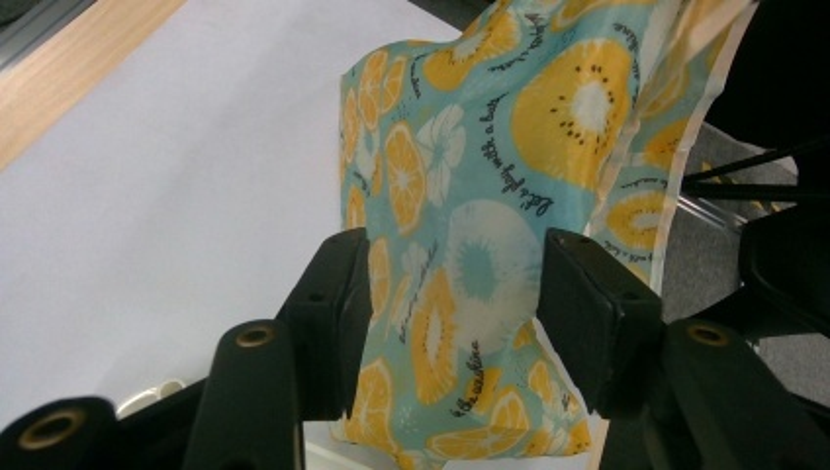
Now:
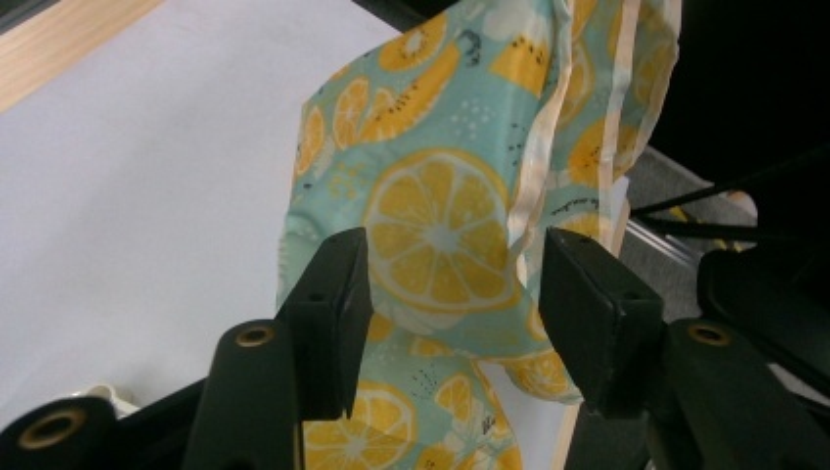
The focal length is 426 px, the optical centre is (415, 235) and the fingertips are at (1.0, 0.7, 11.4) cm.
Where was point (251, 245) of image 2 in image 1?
[300, 240]
